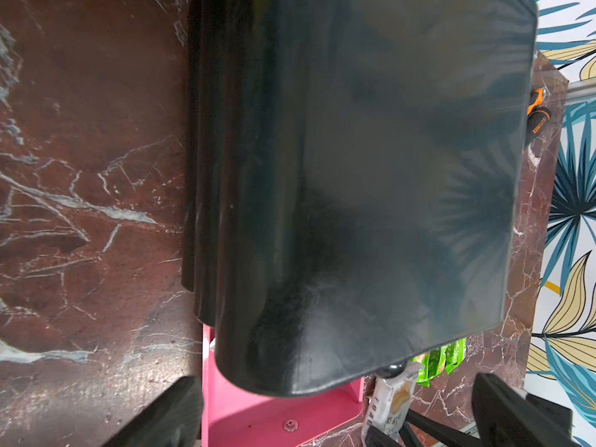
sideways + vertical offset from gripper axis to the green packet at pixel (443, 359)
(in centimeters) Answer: 17 cm right / 29 cm down
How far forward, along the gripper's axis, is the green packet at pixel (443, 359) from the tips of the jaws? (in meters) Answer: 0.24 m
